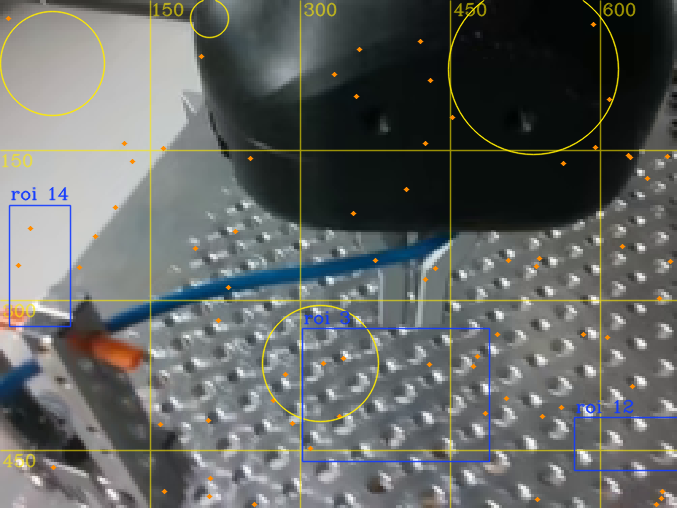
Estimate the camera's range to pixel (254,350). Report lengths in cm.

roughly 28.0 centimetres

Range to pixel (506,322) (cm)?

roughly 28.3 centimetres

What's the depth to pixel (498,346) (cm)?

roughly 27.5 centimetres

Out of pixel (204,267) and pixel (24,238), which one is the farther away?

pixel (24,238)

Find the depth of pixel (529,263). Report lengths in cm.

roughly 30.7 centimetres

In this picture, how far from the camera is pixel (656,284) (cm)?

roughly 29.5 centimetres

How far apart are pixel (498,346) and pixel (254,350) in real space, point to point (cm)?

roughly 10.5 centimetres

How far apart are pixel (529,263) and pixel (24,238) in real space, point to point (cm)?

roughly 111.1 centimetres

